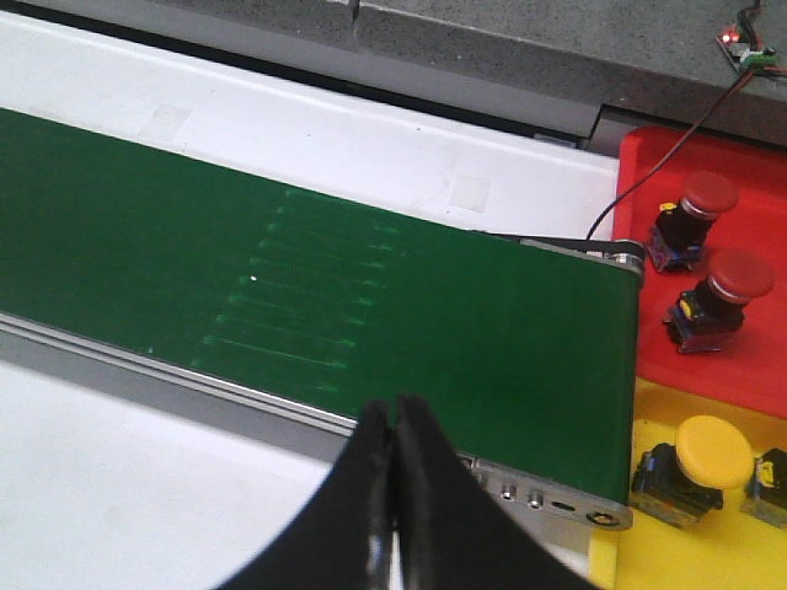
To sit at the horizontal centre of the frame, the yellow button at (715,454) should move left.
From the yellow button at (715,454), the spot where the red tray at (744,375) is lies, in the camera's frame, 3.2 inches to the right, 0.8 inches up and 4.5 inches forward.
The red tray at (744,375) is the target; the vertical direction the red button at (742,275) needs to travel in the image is down.
